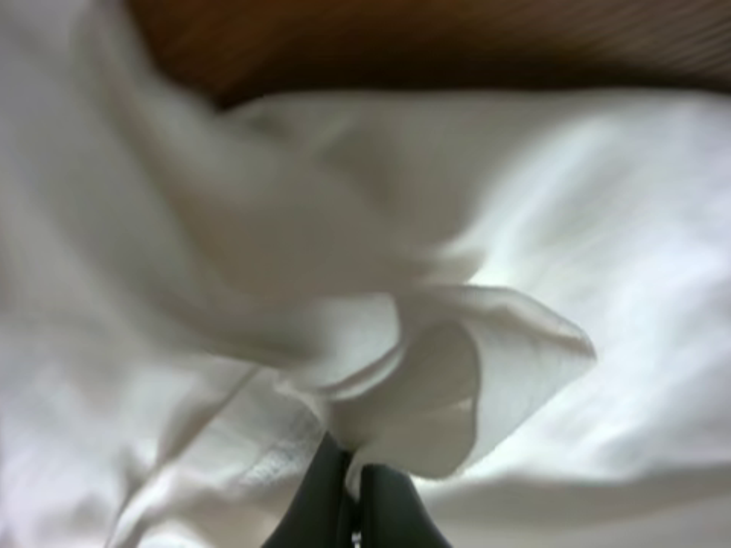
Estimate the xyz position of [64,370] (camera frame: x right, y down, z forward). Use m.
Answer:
(-0.078, 0.025, 0.127)

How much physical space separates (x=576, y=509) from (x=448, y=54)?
13.7 cm

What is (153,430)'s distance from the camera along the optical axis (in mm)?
135

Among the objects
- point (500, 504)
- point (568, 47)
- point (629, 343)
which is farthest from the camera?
point (500, 504)

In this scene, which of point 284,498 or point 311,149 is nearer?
point 311,149

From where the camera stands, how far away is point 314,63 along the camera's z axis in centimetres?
9.7

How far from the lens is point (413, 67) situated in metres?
0.098

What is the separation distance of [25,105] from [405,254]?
85 millimetres

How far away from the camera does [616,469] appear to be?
0.146 metres

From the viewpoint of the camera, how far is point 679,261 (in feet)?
0.377

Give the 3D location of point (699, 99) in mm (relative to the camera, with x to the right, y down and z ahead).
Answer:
(68, -35, 100)

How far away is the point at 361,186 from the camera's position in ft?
0.357

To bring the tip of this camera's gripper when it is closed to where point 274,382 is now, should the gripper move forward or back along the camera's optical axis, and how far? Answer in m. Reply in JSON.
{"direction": "forward", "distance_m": 0.031}

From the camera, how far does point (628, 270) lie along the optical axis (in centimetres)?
11.6

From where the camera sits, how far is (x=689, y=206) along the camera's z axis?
11.0 centimetres

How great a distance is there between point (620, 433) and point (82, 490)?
15.6 centimetres

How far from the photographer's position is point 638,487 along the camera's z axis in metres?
0.149

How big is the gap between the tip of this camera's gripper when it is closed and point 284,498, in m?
0.057

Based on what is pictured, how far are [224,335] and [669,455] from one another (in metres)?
0.131

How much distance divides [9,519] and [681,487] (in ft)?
0.671

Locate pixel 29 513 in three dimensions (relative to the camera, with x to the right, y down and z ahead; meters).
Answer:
(-0.101, 0.072, 0.147)

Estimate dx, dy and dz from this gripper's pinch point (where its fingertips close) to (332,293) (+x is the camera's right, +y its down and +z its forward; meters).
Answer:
(-0.006, -0.029, 0.023)

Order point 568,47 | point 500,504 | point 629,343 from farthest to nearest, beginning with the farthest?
point 500,504 → point 629,343 → point 568,47

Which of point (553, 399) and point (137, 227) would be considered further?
point (553, 399)

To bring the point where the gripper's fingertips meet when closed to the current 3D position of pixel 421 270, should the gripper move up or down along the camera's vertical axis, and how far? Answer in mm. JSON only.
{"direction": "up", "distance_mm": 35}

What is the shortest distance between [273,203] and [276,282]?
0.063ft

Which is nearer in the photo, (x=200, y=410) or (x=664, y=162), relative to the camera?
(x=664, y=162)
